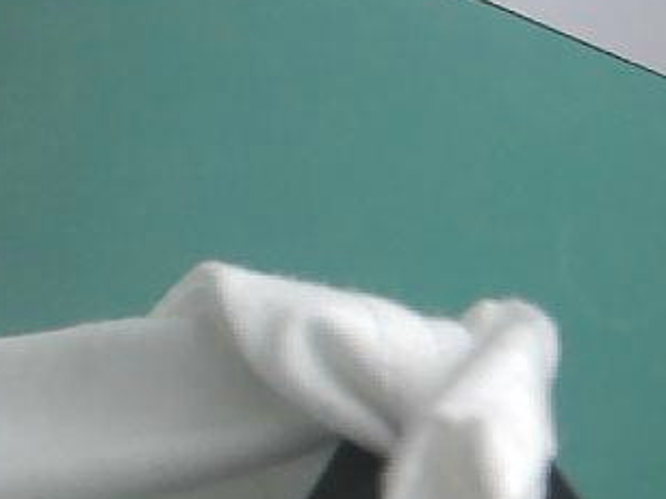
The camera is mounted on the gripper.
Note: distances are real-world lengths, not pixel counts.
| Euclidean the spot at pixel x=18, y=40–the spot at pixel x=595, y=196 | 27.8 centimeters |
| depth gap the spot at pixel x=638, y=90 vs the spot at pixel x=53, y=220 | 15.7 centimeters |
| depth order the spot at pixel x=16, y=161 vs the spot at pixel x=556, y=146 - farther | the spot at pixel x=556, y=146 |
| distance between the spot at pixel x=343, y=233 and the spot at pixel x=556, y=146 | 13.4 centimeters |
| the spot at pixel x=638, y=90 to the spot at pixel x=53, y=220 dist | 32.2 centimeters |
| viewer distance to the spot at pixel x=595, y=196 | 52.8 centimeters |
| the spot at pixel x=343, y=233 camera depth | 46.3 centimeters |
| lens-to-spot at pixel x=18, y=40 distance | 44.0 centimeters |
